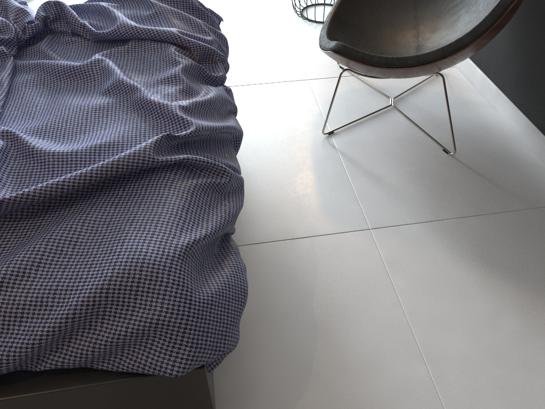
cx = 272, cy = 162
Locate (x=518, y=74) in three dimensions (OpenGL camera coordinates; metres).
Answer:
(1.12, 0.40, -2.14)

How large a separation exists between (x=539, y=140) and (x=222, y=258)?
61.6 inches

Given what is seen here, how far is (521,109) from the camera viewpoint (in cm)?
214

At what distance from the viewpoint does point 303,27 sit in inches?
120

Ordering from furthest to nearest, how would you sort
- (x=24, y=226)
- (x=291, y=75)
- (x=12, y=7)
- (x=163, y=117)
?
(x=291, y=75), (x=12, y=7), (x=163, y=117), (x=24, y=226)

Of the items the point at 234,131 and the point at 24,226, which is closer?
the point at 24,226

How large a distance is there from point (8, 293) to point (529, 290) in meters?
1.52

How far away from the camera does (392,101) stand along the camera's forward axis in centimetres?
237

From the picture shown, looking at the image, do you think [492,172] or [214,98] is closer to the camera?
[214,98]

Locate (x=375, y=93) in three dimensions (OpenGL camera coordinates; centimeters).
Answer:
(54, 36, -245)

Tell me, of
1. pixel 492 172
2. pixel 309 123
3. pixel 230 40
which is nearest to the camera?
pixel 492 172

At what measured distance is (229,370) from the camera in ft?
4.44

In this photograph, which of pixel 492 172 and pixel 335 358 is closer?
pixel 335 358

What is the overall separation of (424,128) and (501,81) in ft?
1.47

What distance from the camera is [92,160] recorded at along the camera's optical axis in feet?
4.11

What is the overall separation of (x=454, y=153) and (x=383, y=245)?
62 centimetres

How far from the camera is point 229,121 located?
154 centimetres

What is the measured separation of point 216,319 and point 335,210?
0.88 m

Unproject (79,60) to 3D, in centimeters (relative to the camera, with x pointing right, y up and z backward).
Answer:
(-67, 35, -163)

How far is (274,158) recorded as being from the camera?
2057mm

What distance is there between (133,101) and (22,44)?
2.06 feet

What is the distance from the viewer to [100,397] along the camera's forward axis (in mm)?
1030

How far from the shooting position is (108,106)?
1.41m
